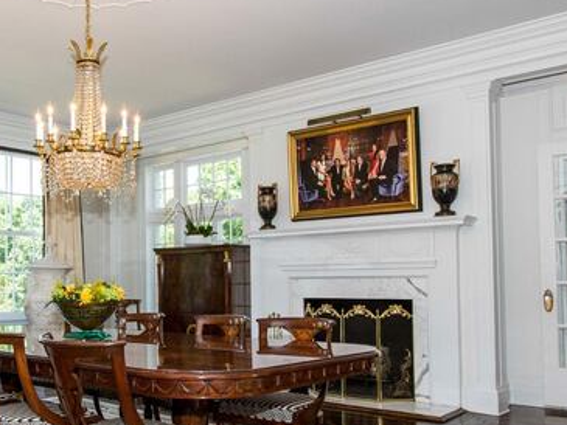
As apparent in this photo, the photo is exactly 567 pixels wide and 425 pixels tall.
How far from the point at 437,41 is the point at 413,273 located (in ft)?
6.09

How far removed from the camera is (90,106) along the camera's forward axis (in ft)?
11.7

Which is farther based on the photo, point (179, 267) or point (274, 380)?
point (179, 267)

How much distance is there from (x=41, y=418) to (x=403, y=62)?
4373 millimetres

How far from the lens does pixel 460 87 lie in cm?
577

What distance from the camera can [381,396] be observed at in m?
5.67

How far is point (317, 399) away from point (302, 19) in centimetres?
282

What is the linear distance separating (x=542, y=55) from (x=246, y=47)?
7.10 feet

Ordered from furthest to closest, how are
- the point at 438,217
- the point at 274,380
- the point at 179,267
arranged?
1. the point at 179,267
2. the point at 438,217
3. the point at 274,380

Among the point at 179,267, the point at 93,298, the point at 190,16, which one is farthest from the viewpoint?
the point at 179,267

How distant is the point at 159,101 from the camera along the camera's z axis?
6810mm

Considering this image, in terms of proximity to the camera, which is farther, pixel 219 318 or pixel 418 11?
pixel 418 11

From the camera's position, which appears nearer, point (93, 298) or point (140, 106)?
point (93, 298)

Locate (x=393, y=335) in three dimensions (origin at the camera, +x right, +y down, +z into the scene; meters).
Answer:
(0.91, 1.06, 5.86)

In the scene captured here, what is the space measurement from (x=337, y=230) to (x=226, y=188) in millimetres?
1658

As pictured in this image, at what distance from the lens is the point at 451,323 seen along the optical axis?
561 centimetres

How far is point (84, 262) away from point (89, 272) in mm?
177

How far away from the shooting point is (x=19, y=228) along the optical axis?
689cm

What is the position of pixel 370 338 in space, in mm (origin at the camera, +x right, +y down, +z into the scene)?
(733, 1116, 5974)

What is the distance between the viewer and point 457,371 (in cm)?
555

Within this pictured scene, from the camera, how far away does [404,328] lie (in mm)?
5830

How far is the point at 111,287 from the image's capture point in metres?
3.67

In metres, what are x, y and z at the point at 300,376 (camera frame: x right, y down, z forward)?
(0.06, 0.66, 2.69)
